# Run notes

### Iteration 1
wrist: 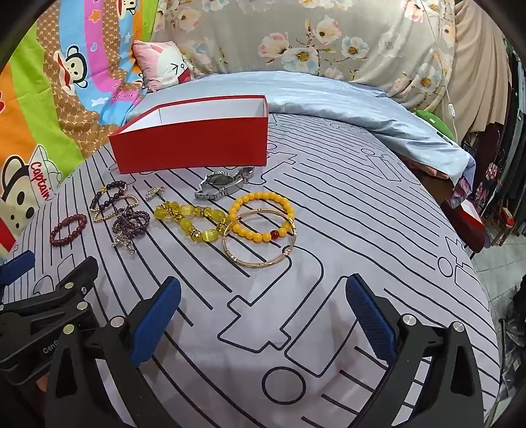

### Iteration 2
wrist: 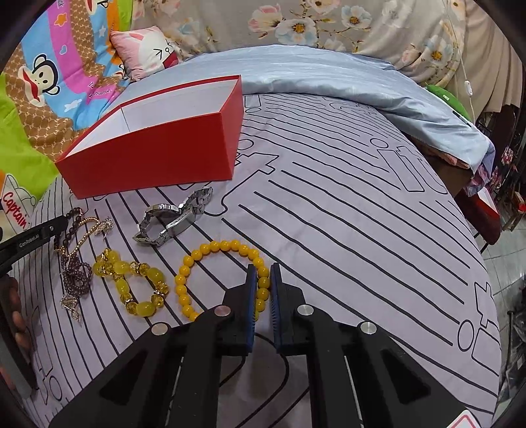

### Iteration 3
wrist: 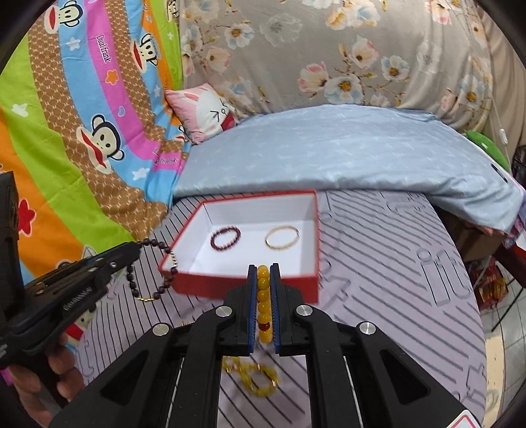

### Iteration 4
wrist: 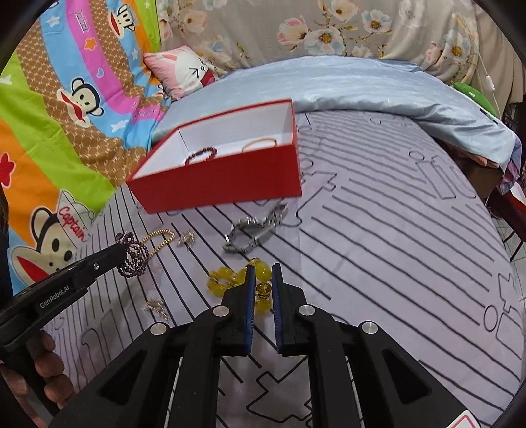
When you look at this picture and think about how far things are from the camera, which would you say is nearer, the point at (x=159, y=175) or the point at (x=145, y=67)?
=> The point at (x=159, y=175), by the look of it.
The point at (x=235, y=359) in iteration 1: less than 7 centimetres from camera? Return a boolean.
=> false
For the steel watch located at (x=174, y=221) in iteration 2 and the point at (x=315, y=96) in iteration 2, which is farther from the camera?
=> the point at (x=315, y=96) in iteration 2
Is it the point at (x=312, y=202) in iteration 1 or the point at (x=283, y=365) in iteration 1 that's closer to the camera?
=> Looks like the point at (x=283, y=365) in iteration 1.
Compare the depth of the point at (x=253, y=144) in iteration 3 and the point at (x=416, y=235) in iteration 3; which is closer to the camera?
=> The point at (x=416, y=235) in iteration 3, I think.
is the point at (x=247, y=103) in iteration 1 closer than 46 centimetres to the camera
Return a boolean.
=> true
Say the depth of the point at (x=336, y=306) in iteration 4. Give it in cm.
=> Depth: 14.0 centimetres.
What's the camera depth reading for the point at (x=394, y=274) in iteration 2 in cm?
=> Maybe 11.8 centimetres.
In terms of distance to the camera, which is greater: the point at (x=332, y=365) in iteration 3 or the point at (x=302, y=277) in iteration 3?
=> The point at (x=302, y=277) in iteration 3 is more distant.
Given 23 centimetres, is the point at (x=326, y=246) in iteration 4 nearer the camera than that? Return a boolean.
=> true
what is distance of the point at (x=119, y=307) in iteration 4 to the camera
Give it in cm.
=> I'd estimate 17.6 centimetres.
